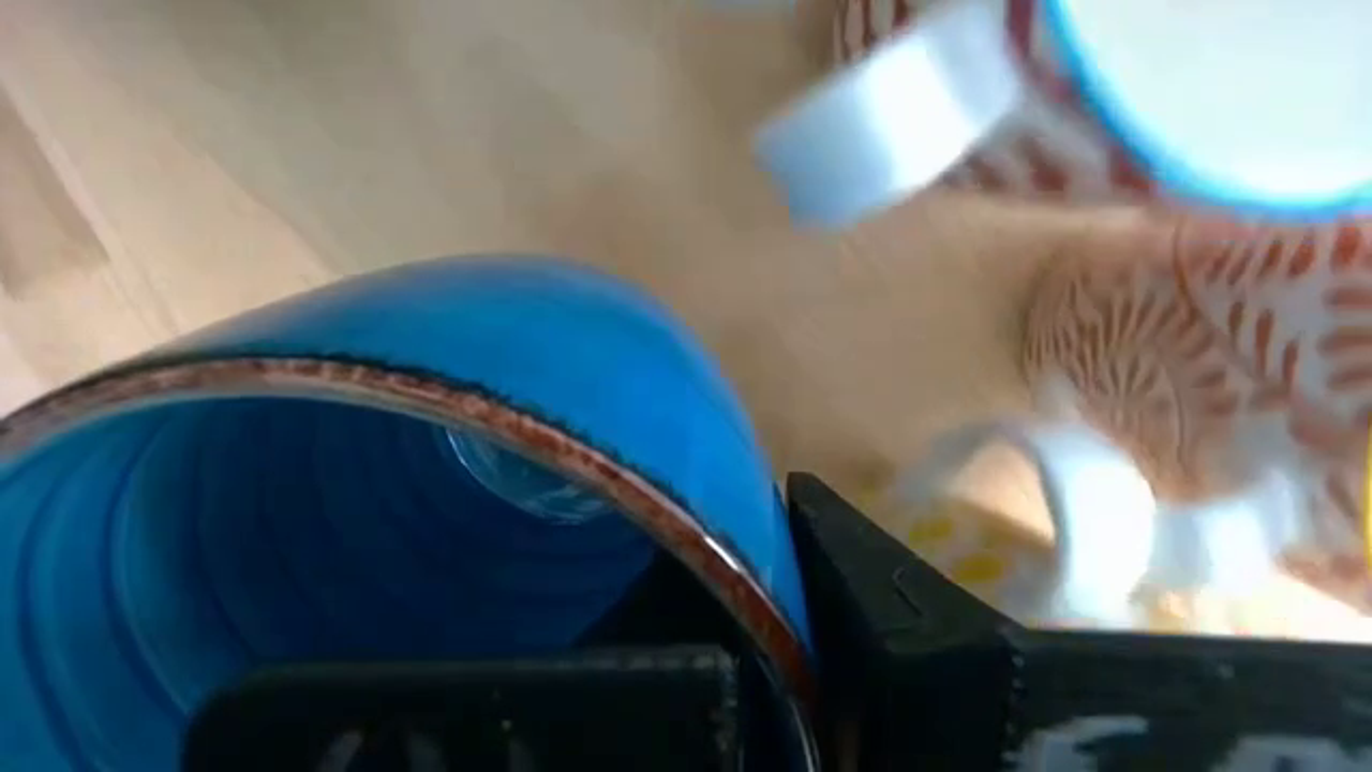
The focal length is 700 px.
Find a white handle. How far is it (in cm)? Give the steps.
Pixel: (892, 119)
Opposite edges: (861, 60), (939, 174)
Apparent span = sqrt((939 - 861)^2 + (174 - 60)^2) = 138 px
Real span ≈ 1.8 cm
Depth = focal length * real span / apparent span = 700 * 1.8 / 138 = 9.1 cm
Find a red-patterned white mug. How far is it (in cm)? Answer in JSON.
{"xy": [1079, 99], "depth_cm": 8.5}
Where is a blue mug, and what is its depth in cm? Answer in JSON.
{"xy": [389, 474], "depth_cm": 13.1}
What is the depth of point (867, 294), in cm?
19.4
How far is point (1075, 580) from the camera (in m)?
0.111
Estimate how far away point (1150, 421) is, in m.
0.145
